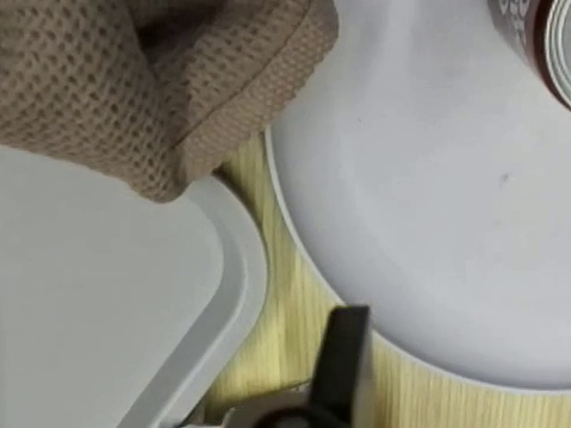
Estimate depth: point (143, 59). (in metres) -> 0.290 metres.
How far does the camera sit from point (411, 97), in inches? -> 13.9 inches.
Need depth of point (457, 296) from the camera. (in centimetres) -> 38.7 centimetres.
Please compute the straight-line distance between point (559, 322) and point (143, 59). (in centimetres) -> 22.1 centimetres.
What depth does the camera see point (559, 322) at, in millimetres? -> 390 millimetres.
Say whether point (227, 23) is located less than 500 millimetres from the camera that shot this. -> Yes.
